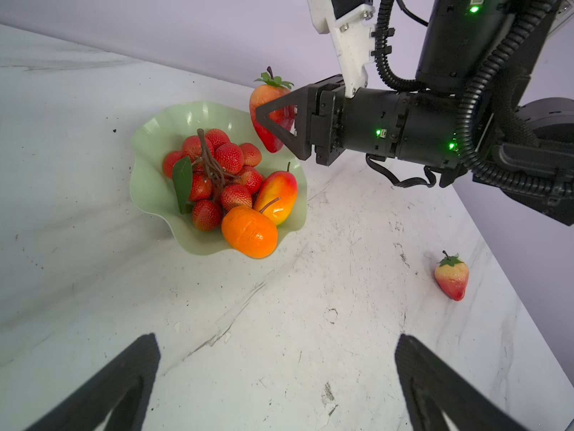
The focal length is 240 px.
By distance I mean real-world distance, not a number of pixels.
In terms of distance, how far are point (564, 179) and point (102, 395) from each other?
25.4cm

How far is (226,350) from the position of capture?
272mm

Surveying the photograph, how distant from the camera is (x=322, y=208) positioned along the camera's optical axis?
1.458 ft

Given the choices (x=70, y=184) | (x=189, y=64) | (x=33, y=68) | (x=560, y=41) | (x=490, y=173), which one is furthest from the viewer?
(x=560, y=41)

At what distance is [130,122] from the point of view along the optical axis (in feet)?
1.140

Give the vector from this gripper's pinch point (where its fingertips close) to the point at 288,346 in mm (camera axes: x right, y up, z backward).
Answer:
(5, -103, -210)

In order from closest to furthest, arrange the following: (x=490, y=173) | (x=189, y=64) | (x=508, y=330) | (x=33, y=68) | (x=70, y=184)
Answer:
(x=490, y=173)
(x=70, y=184)
(x=33, y=68)
(x=189, y=64)
(x=508, y=330)

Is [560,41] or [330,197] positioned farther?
[560,41]

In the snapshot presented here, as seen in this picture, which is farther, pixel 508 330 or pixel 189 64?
pixel 508 330

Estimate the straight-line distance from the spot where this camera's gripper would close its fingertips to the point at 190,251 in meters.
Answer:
0.180

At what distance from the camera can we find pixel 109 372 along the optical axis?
2.83 inches

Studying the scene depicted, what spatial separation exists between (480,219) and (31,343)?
95.8 centimetres

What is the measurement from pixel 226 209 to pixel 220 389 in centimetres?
18.0

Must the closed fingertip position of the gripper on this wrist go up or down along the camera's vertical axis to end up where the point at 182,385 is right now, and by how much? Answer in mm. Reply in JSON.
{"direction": "down", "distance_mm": 109}

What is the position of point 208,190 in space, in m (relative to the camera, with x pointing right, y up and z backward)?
(-0.101, 0.029, -0.306)

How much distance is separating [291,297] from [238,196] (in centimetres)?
15.1

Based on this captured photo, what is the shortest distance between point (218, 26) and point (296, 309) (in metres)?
0.472

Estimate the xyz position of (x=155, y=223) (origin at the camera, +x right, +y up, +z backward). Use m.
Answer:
(-0.165, -0.010, -0.299)

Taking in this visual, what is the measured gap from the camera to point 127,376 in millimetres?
75

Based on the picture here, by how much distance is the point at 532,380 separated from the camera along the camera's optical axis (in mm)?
480

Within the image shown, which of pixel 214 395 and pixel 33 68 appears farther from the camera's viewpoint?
pixel 33 68

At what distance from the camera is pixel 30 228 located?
24.2cm

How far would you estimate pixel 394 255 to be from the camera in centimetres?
47.2

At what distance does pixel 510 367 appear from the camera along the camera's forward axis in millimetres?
470

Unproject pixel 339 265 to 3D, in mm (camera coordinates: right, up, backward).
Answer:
(85, -77, -400)

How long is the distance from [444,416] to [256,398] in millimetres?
239

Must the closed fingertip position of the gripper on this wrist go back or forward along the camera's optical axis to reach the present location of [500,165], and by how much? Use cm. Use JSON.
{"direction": "forward", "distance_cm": 8.2}
